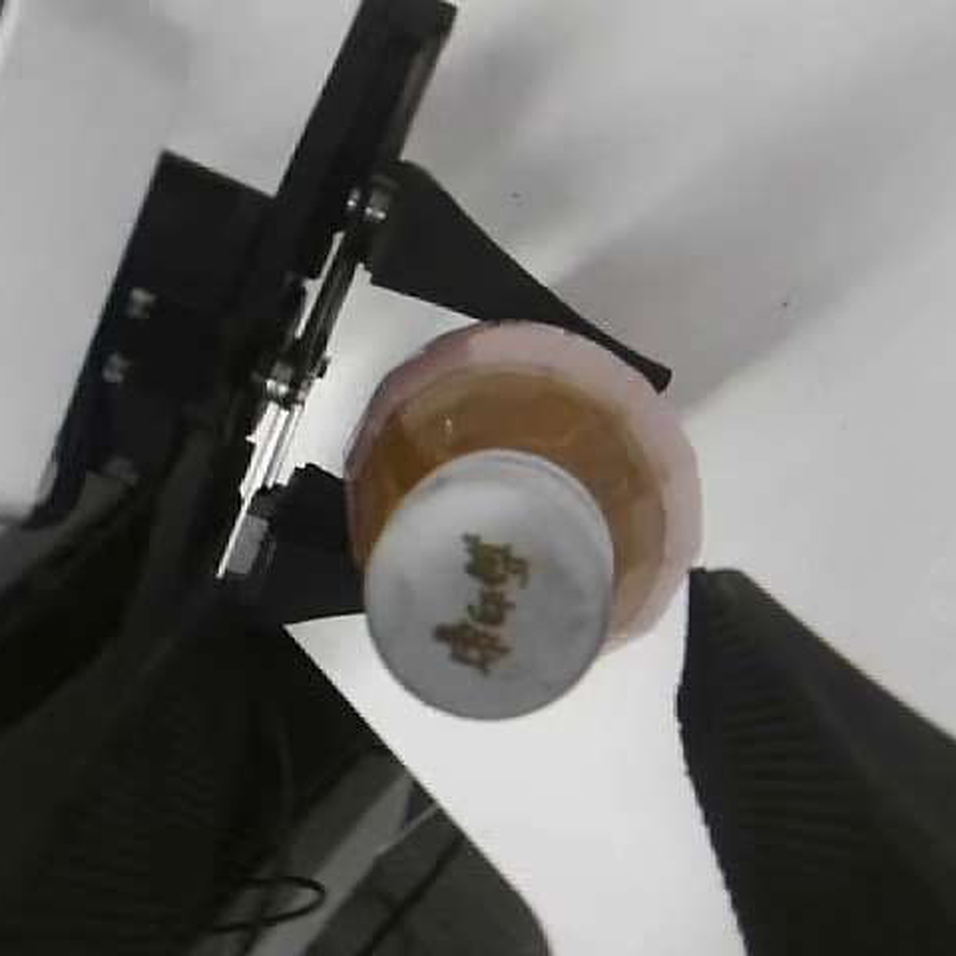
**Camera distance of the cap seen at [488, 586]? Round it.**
About 4 inches.

